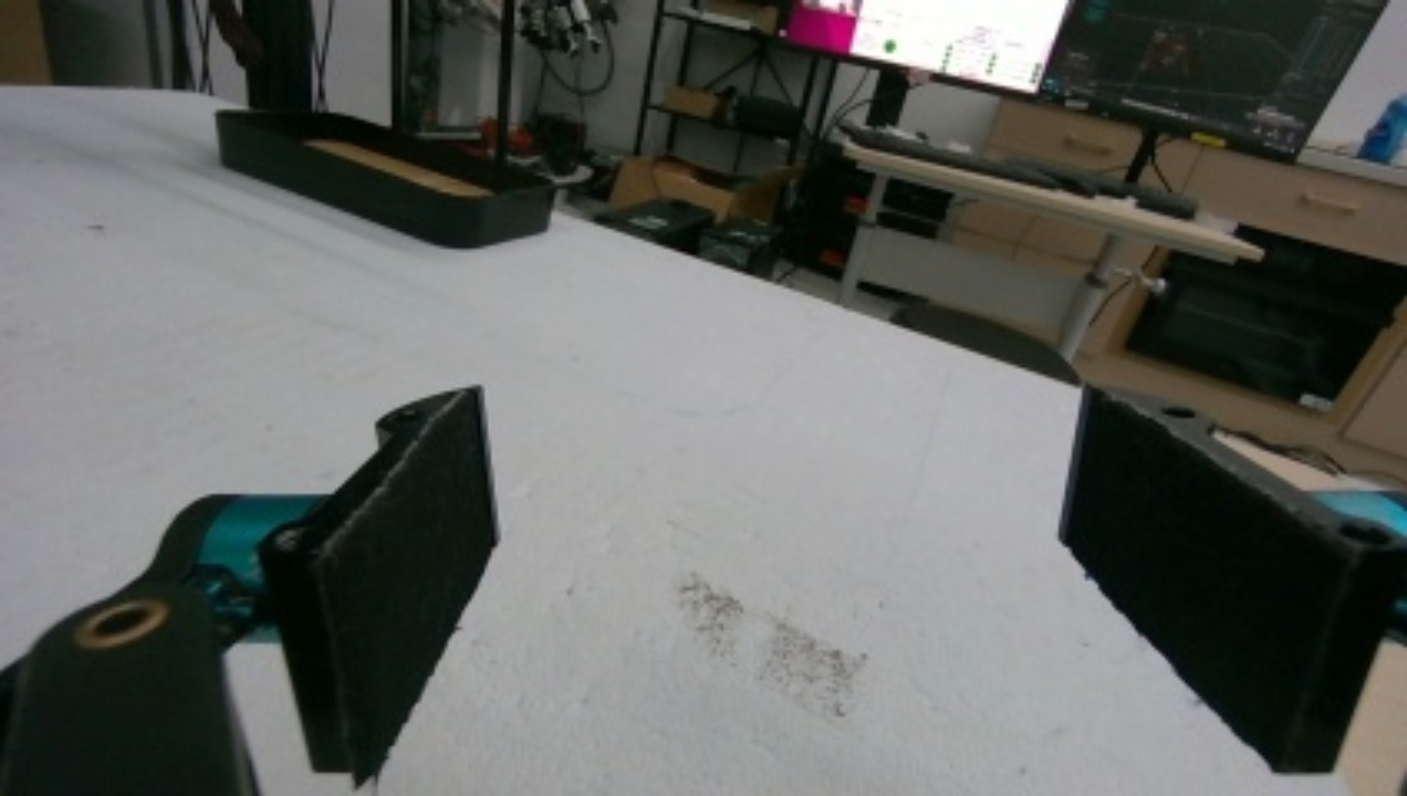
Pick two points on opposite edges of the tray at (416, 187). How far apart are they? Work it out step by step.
Real span ≈ 20.4 cm
Opposite edges: (217, 123), (546, 228)
Apparent span = √((546 - 217)² + (228 - 123)²) = 345 px
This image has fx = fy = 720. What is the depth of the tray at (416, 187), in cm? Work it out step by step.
Distance = focal length · real span / apparent span = 720 · 20.4 / 345 = 42.6 cm
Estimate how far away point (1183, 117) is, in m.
1.54
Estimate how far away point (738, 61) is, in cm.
319.6
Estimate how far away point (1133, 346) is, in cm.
231.9
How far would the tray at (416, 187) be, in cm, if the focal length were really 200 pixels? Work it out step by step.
Distance = focal length · real span / apparent span = 200 · 20.4 / 345 = 11.8 cm
